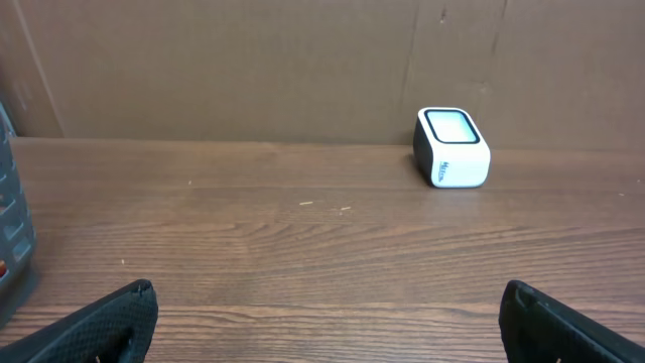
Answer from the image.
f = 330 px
The grey basket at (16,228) lies roughly 29.8 cm from the fingertips.
